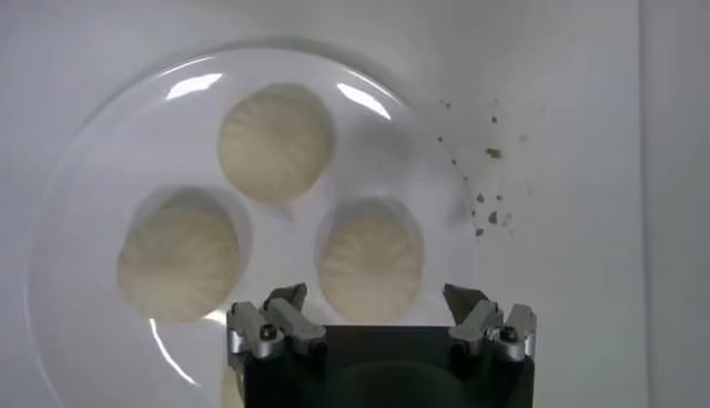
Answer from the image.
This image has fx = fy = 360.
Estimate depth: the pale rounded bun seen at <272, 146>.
About 260 millimeters from the camera.
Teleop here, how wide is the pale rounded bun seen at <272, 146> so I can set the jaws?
Somewhere near 79 millimeters.
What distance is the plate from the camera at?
It's roughly 260 millimeters from the lens.
